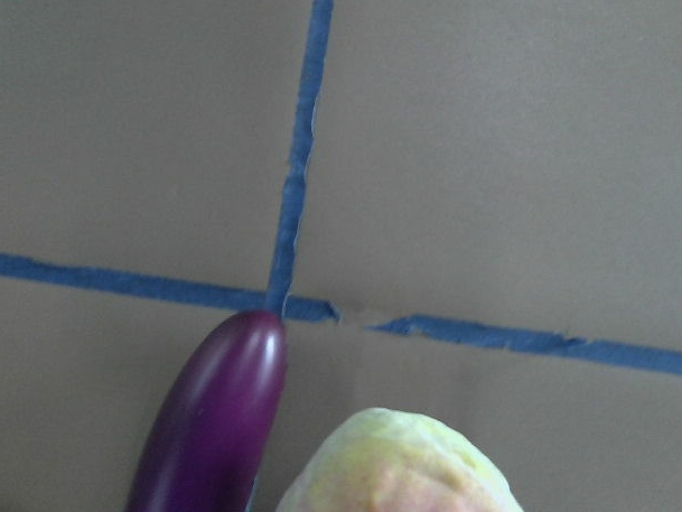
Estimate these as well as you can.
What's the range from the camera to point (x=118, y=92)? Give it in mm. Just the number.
244
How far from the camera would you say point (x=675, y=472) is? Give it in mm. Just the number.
216
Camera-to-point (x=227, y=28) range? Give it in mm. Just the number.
249
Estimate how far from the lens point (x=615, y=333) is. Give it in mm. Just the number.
225
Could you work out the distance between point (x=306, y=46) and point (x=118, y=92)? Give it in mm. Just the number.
91
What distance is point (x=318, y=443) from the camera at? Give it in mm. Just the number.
219
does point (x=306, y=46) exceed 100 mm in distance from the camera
Yes
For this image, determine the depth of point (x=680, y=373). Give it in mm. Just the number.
222
